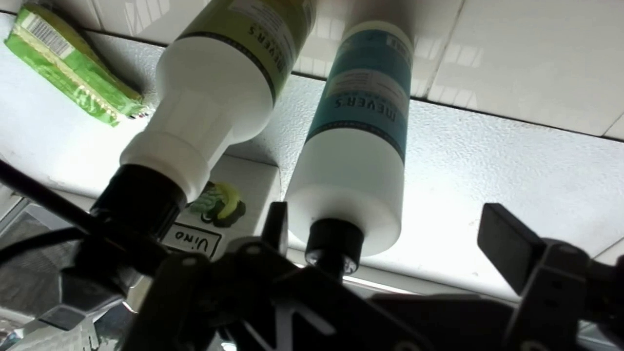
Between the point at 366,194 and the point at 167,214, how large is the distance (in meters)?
0.096

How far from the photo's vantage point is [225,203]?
1.240 ft

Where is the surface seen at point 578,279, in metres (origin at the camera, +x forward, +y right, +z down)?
(0.095, 0.070, 0.027)

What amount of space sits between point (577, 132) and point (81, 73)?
46.2cm

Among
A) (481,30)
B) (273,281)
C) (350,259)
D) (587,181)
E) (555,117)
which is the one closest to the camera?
(273,281)

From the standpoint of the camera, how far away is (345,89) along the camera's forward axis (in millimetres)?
215

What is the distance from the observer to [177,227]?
35.8 cm

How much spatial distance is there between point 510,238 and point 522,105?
210 millimetres

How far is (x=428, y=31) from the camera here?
0.272 m

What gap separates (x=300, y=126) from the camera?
370 millimetres

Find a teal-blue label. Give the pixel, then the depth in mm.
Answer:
(361, 117), 195 mm

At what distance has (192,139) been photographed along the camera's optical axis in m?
0.186

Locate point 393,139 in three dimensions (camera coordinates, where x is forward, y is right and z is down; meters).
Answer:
(0.194, 0.042, -0.021)

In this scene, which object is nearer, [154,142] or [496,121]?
[154,142]

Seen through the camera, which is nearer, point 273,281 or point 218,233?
point 273,281

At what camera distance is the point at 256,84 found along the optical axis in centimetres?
20.5

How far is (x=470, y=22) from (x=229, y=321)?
0.847 feet

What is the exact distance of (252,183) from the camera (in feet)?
1.323
